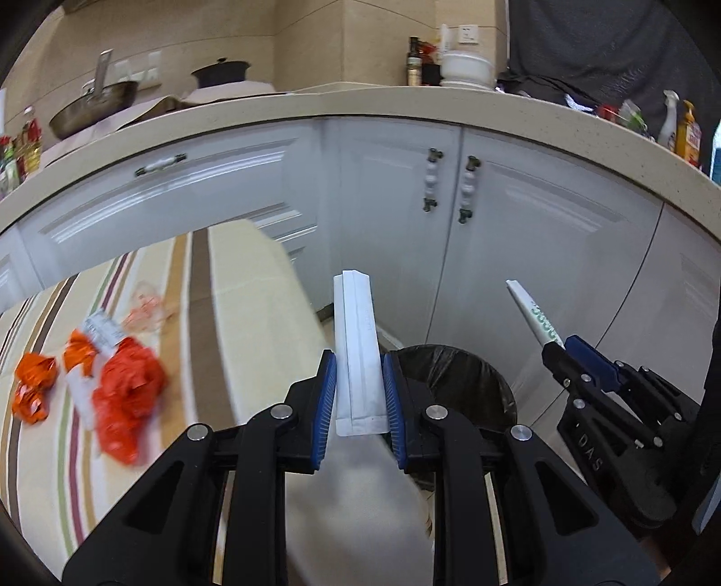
The striped table at (235, 289) appears at a camera distance of 27.0 cm.
From the viewpoint of this photo, the black-lined trash bin at (455, 365) is 49.6 cm away.
The camera sees the plain white wrapper at (358, 347) at a depth of 12.8 cm.
Between the spot at pixel (559, 282) and the spot at pixel (382, 492), the one that comes first in depth is the spot at pixel (382, 492).
Between the spot at pixel (209, 292) and the spot at pixel (351, 263), the lens is nearest to the spot at pixel (209, 292).
